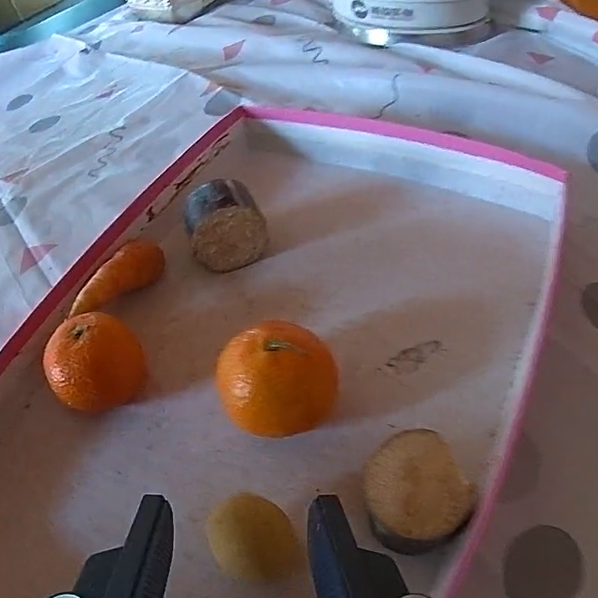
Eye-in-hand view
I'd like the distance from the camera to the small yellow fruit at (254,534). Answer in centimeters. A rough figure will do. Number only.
15
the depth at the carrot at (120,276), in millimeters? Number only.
222
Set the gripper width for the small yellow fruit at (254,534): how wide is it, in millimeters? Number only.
26
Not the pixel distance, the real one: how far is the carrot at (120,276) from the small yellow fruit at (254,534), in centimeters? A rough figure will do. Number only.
13
